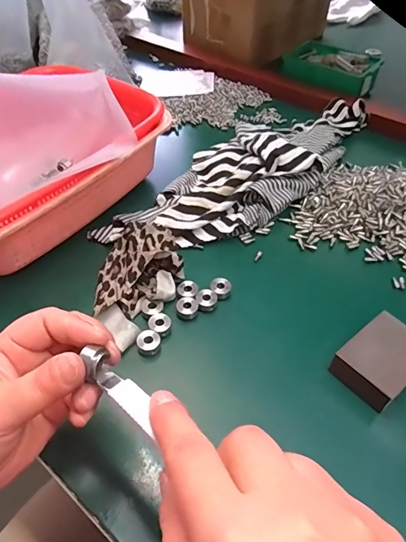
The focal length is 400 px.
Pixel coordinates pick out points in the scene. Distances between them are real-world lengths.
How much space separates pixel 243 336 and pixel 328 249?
0.479 ft

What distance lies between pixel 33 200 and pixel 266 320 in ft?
0.769

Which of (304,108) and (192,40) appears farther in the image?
(192,40)

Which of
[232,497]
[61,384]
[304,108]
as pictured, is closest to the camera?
[232,497]

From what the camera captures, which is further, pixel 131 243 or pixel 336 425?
pixel 131 243

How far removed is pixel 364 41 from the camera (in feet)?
3.064

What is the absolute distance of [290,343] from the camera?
1.179 feet

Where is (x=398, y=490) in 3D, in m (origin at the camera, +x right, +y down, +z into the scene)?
(0.136, 0.152, 0.281)

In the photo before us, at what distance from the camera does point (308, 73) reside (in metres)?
0.674

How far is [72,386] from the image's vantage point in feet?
0.692

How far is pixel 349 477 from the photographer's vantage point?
0.295m

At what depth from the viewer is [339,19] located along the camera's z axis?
93.7 centimetres

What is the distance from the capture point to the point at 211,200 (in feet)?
1.474

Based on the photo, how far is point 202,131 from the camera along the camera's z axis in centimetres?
61.3

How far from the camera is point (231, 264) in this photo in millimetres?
418

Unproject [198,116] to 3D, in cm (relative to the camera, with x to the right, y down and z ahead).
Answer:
(-0.8, -23.9, 62.4)

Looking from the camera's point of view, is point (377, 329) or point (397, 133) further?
point (397, 133)

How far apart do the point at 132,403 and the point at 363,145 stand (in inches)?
22.08

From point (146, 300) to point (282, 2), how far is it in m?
0.642

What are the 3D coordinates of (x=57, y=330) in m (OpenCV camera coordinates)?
(-0.084, 0.035, 0.234)

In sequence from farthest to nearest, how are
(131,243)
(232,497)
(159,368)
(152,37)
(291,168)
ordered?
(152,37)
(291,168)
(131,243)
(159,368)
(232,497)

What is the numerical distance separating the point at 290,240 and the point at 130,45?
2.014ft

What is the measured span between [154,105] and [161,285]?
218 millimetres
